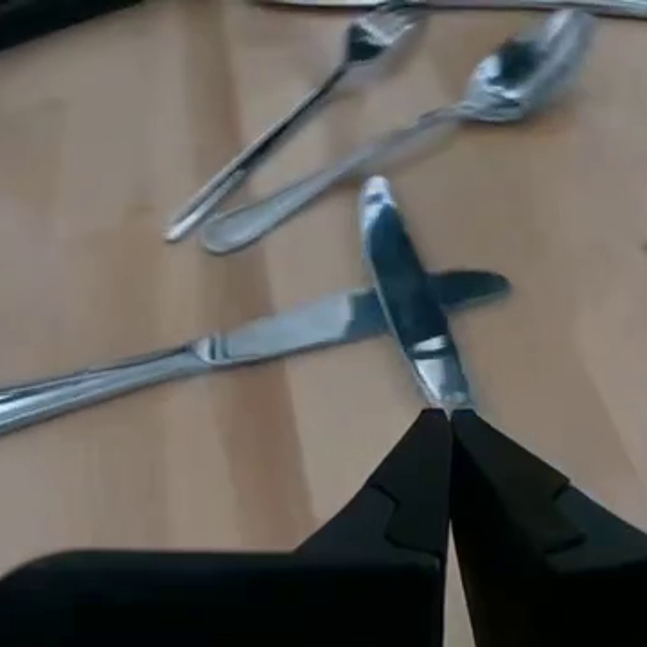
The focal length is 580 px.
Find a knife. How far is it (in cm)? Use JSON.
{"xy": [408, 295], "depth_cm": 20.2}
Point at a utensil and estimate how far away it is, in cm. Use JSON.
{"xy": [523, 72], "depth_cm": 24.2}
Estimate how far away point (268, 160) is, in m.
0.259
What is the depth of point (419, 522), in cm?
6.2
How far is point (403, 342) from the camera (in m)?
0.193
